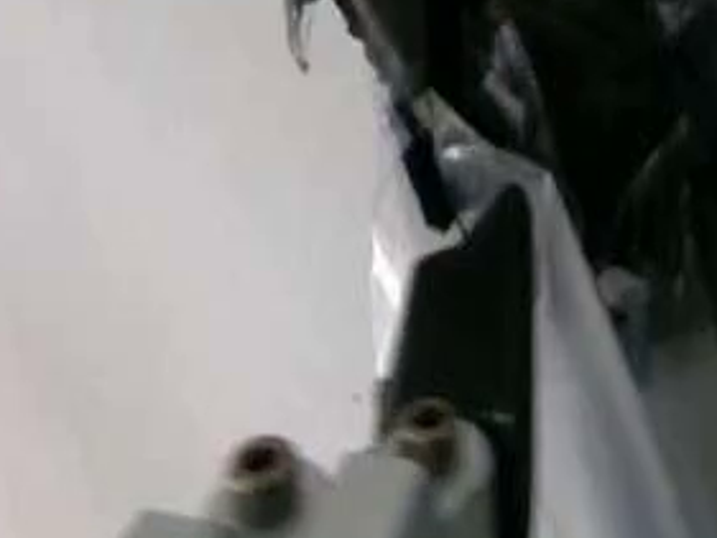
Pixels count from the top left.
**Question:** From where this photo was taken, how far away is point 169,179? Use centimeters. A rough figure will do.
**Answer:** approx. 28 centimeters

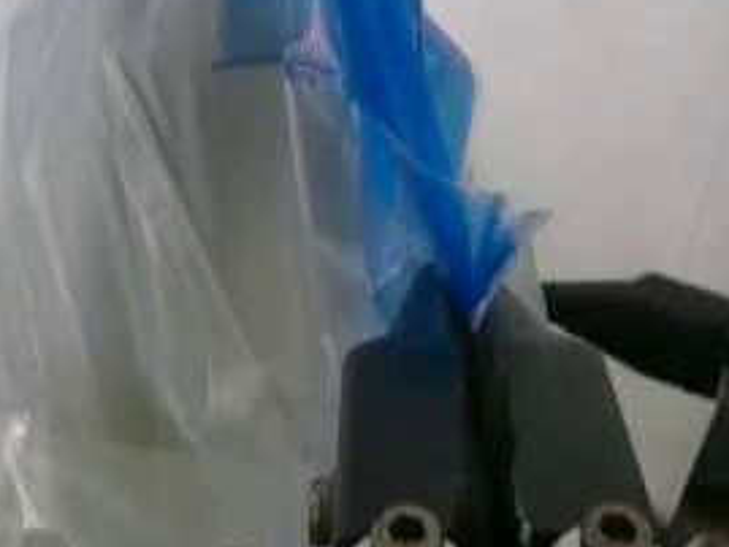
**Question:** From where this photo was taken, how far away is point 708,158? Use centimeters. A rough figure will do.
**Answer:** approx. 57 centimeters

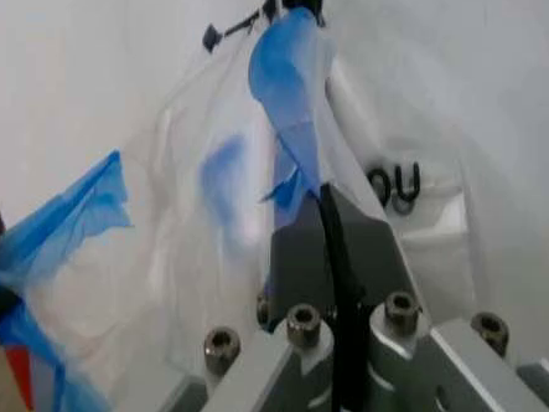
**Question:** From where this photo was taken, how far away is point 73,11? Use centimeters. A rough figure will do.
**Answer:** approx. 62 centimeters

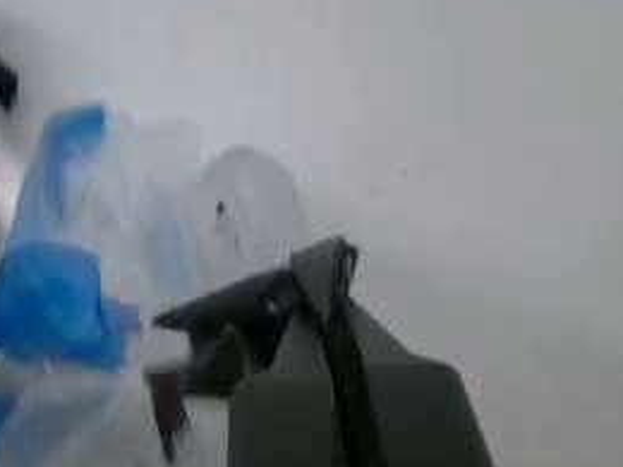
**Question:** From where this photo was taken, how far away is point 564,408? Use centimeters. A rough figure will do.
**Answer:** approx. 44 centimeters

